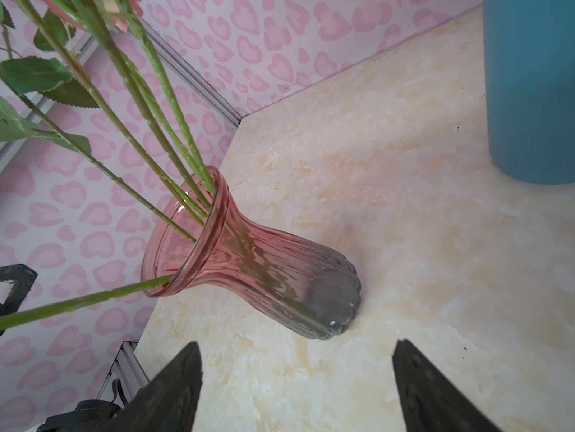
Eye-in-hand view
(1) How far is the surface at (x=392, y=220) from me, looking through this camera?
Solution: 0.304 metres
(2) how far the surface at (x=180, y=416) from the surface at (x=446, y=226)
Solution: 0.281 metres
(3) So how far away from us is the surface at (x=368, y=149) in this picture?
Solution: 0.384 metres
